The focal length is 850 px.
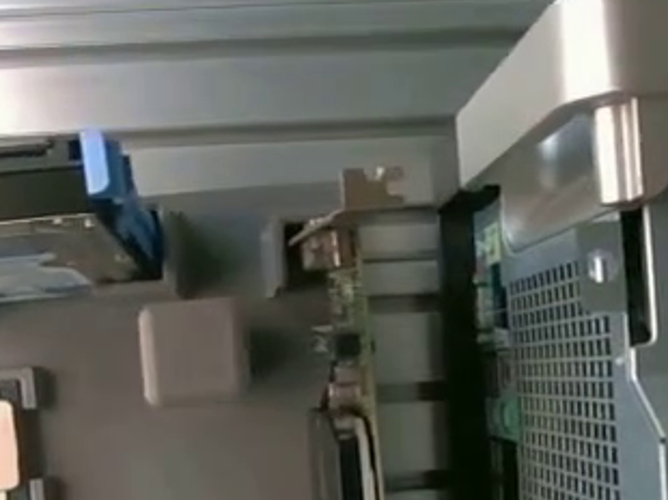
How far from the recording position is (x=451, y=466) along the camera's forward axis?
1.223ft

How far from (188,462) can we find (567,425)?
0.537 ft

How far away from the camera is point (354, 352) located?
0.304m

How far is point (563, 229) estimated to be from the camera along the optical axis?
278 millimetres

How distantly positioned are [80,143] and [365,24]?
209 mm

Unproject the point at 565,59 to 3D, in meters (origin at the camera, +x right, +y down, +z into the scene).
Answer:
(0.061, -0.050, 0.238)

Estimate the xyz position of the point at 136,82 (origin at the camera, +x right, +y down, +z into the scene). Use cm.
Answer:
(-8.9, -7.5, 39.0)

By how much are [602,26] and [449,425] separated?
0.197 metres

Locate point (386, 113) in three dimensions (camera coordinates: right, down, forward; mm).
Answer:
(23, -61, 399)

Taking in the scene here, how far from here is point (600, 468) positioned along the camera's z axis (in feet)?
0.839

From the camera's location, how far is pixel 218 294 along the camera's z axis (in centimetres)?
37.1

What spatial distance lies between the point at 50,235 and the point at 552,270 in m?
0.161

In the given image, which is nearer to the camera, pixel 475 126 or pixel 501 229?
pixel 475 126

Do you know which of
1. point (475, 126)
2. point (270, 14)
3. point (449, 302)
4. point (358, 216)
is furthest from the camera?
point (270, 14)

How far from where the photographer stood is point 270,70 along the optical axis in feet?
1.303

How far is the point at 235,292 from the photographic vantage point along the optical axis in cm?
37.1

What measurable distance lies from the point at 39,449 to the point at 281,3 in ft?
0.747

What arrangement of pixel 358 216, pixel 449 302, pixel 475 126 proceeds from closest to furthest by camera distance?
pixel 358 216
pixel 475 126
pixel 449 302

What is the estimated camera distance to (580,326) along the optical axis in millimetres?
268

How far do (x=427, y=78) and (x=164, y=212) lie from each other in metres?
0.142

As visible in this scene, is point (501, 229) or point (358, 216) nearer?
point (358, 216)

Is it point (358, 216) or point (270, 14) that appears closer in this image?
point (358, 216)

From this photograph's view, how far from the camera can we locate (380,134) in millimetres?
397
